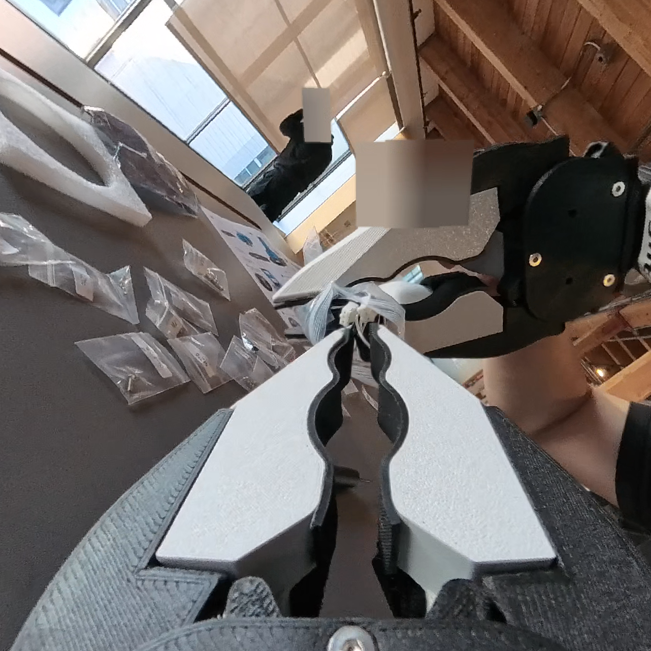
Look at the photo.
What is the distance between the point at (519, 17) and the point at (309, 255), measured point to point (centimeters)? 417 centimeters or so.
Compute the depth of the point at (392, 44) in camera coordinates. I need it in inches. Maybe 191 inches.
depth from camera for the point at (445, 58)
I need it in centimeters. Somewhere near 522 centimeters.
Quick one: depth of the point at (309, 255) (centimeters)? It's about 92 centimeters away.
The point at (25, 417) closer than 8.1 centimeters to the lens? no
